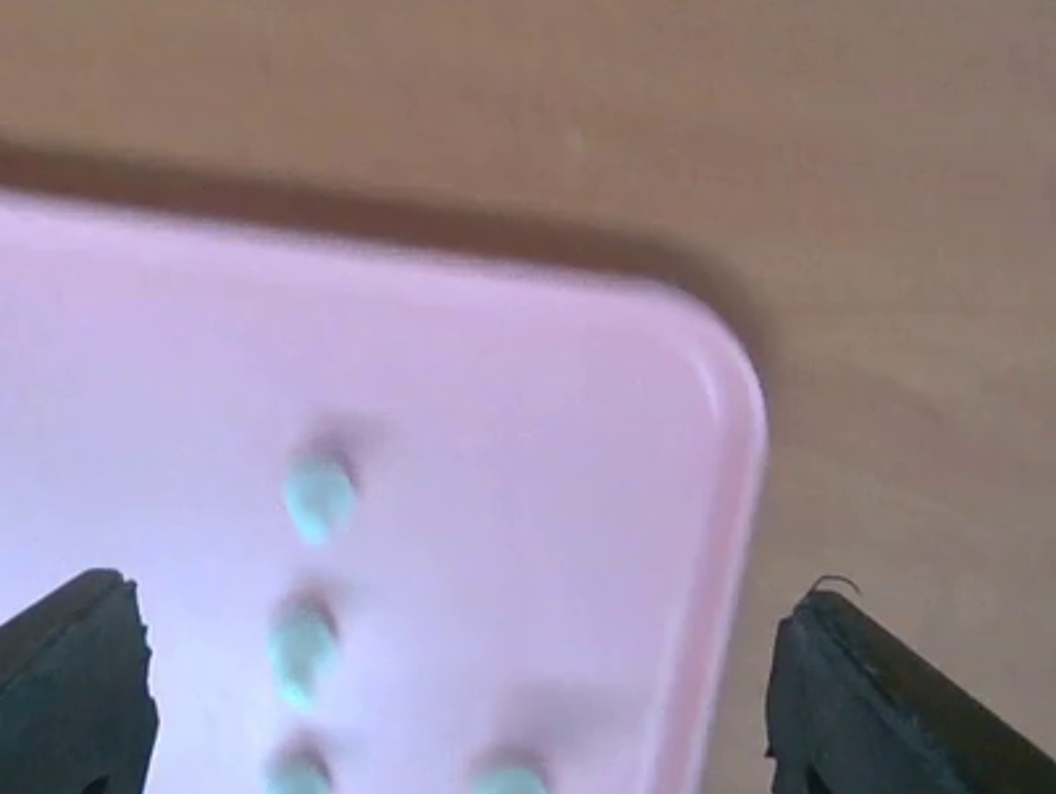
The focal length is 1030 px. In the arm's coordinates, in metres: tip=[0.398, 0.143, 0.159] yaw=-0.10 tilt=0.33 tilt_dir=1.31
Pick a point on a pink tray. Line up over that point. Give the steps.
Pink tray: pixel (14, 390)
Going straight down, the gripper lands at: (436, 350)
Gap right in the image ≈ -0.096 m
Gap up in the image ≈ -0.009 m
Image right, in the arm's axes = (cos(yaw), sin(yaw)) = (cos(-0.10), sin(-0.10)) = (0.995, -0.100)
Image up, in the arm's axes = (-sin(yaw), cos(yaw)) = (0.100, 0.995)
Move = gap right × image right + gap up × image up = -0.096 × (0.995, -0.100) + (-0.009) × (0.100, 0.995) = (-0.096, 0.001) m
Goal = tip + move = (0.398, 0.143) + (-0.096, 0.001) = (0.302, 0.144) m
Length of the move = √((-0.096)² + 0.001²) = 0.096 m
Lined up before moving (within 0.02 m)? 0.096 ≥ 0.02, so no
